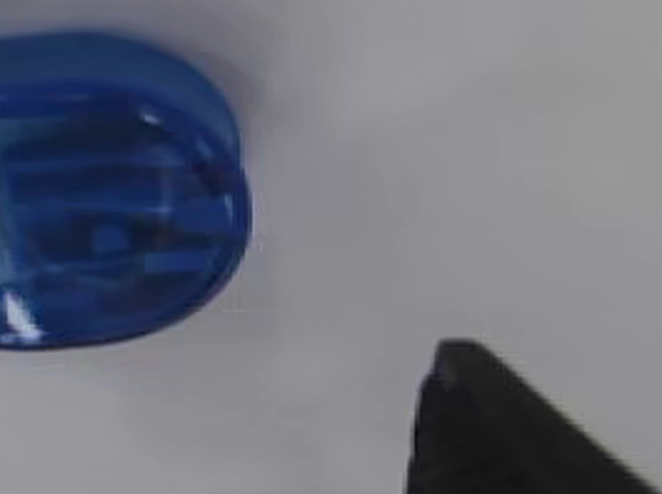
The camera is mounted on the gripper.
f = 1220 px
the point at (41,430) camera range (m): 0.18
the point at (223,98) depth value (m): 0.15
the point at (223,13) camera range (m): 0.15
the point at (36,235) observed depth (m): 0.14
